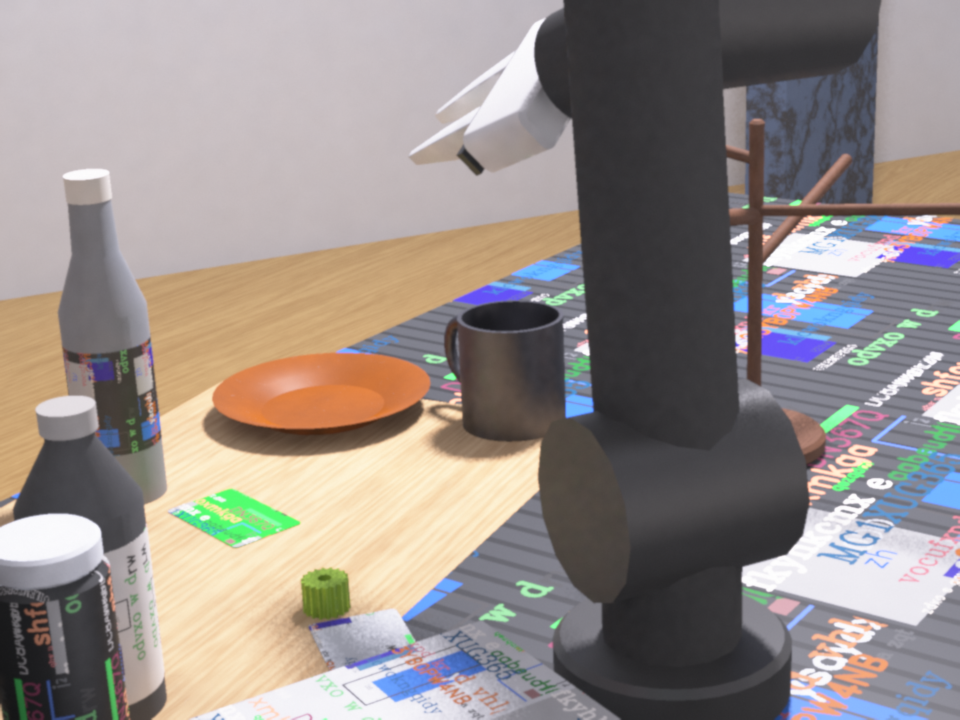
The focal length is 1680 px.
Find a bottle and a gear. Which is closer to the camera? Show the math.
Bottle: at (110, 335), depth ~ 112.5 cm
Gear: at (325, 593), depth ~ 99.4 cm
Comparison: 99.4 < 112.5
Answer: gear
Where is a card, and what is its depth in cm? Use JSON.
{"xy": [234, 517], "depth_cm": 114.3}
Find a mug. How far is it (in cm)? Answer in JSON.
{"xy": [508, 368], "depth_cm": 123.3}
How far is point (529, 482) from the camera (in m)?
1.179
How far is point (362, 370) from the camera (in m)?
1.382
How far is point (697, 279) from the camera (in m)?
0.808
